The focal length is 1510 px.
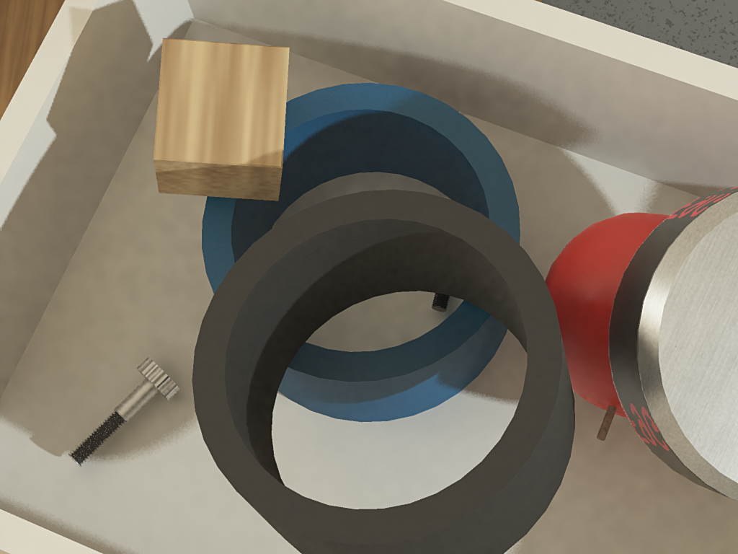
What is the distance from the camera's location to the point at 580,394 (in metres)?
0.443

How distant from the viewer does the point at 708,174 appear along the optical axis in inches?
18.53

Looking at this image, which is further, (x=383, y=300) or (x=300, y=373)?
(x=383, y=300)

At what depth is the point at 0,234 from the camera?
17.30 inches

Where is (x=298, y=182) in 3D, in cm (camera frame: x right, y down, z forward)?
(-2.3, -3.0, 48.8)

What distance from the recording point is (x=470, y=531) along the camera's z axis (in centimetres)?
36.4

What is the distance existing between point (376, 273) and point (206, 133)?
61 millimetres

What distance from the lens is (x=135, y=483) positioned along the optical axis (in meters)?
0.470

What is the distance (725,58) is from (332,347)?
166mm

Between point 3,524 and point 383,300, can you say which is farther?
point 383,300

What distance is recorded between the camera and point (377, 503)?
0.463 meters

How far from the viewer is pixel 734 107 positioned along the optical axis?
42.4 cm

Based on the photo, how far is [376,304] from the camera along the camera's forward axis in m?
0.484

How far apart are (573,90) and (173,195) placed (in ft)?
0.452

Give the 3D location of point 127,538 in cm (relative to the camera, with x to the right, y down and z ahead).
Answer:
(-7.4, 8.0, 46.5)

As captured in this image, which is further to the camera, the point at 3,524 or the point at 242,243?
the point at 242,243

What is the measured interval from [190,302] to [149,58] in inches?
3.24

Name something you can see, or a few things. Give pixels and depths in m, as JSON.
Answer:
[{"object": "cube", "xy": [220, 119], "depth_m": 0.415}]
